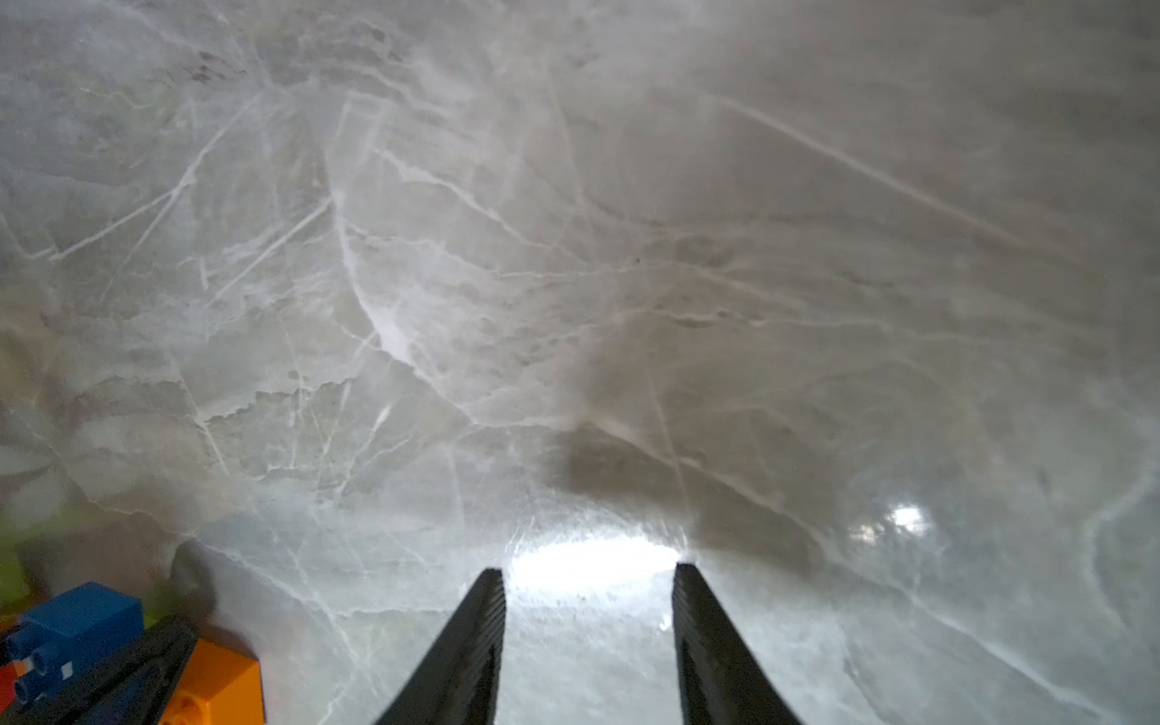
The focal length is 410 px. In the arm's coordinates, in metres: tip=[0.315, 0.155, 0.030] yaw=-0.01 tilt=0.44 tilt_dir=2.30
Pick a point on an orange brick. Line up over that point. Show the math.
Orange brick: pixel (219, 686)
Going straight down, the gripper lands at: (603, 541)
Error right in the picture ~ -0.151 m
Error up in the picture ~ -0.079 m
Picture right, in the arm's axes = (cos(yaw), sin(yaw)) = (cos(-0.01), sin(-0.01)) = (1.000, -0.010)
Picture up, in the arm's axes = (-sin(yaw), cos(yaw)) = (0.010, 1.000)
Move = error right * picture right + error up * picture up = -0.151 * (1.000, -0.010) + (-0.079) * (0.010, 1.000) = (-0.152, -0.077) m
Target = tip + move = (0.315, 0.155) + (-0.152, -0.077) = (0.163, 0.078) m
Distance to move = sqrt((-0.152)**2 + (-0.077)**2) = 0.170 m
Lined up to begin with (within 0.02 m)? 0.170 >= 0.02, so no
